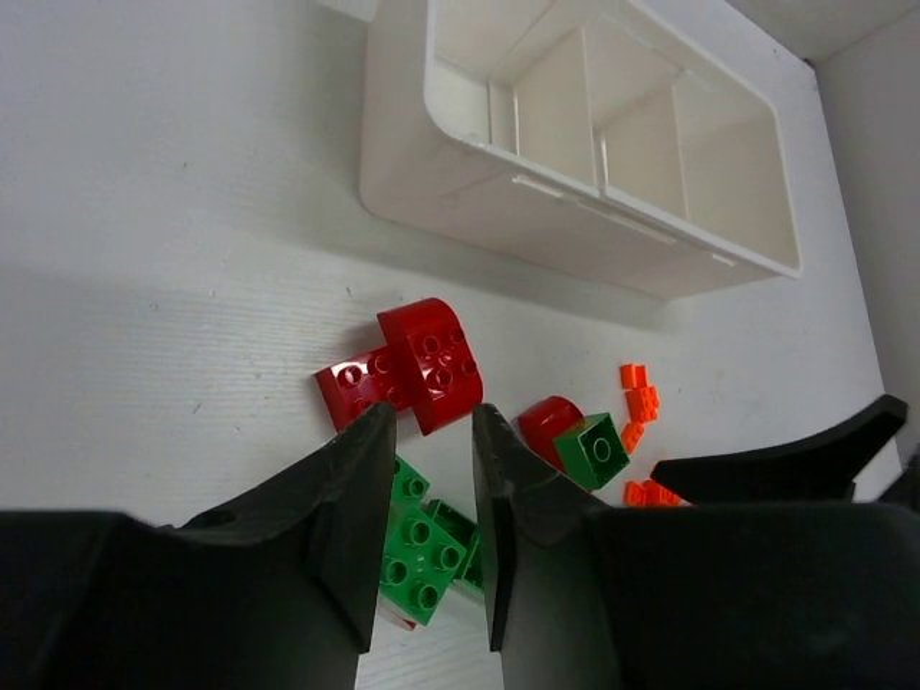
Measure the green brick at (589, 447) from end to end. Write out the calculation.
Physical span ~ 3.6 cm
Edge pixels: (579, 423), (606, 483)
Span in the image = sqrt((606 - 579)**2 + (483 - 423)**2) = 66 px
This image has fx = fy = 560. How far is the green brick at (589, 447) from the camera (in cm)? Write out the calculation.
Distance = focal length * physical span / span in the image = 560 * 3.6 / 66 = 30.5 cm
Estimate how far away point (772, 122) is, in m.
0.401
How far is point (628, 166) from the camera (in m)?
0.401
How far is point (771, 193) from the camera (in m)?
0.395
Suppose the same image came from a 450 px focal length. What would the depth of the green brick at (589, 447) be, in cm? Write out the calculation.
Distance = focal length * physical span / span in the image = 450 * 3.6 / 66 = 24.5 cm
